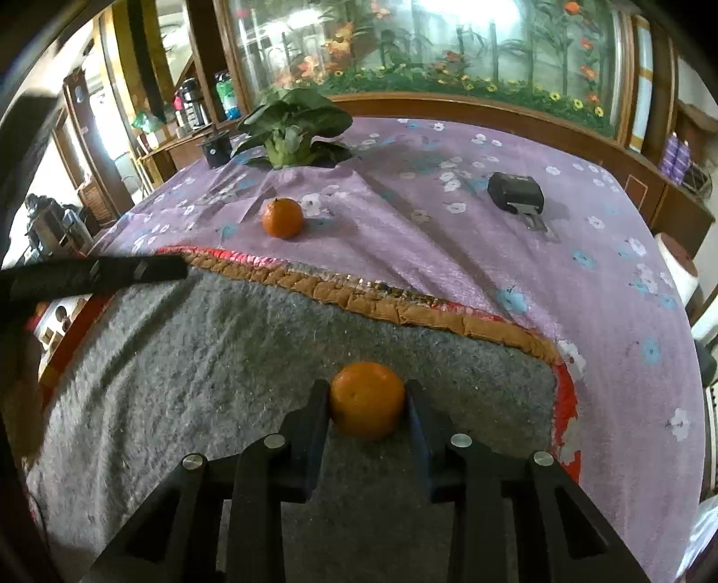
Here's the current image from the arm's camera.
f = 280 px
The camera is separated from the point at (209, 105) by 103.4 centimetres.
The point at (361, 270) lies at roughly 18.2 centimetres from the camera.
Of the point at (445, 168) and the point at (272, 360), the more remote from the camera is the point at (445, 168).
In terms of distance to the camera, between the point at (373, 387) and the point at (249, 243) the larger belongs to the point at (249, 243).
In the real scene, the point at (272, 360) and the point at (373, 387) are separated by 6.9 centimetres, point to point.
